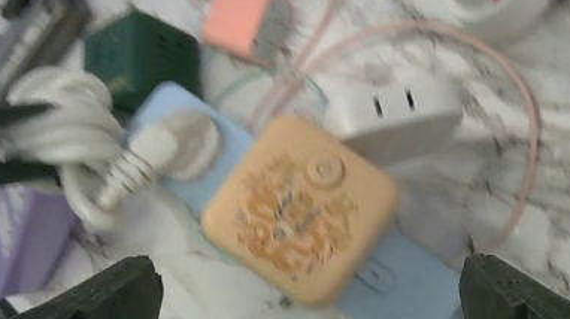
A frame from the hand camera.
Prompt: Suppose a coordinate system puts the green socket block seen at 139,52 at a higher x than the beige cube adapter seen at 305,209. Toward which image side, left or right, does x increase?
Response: Left

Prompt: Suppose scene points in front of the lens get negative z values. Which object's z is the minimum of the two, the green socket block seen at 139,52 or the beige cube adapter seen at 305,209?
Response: The green socket block

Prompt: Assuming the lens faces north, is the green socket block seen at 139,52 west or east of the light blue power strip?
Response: West

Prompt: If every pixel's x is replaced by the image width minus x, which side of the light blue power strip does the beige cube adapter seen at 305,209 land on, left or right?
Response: Right

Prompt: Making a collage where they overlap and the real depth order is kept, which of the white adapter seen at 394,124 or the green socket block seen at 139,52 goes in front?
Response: The white adapter

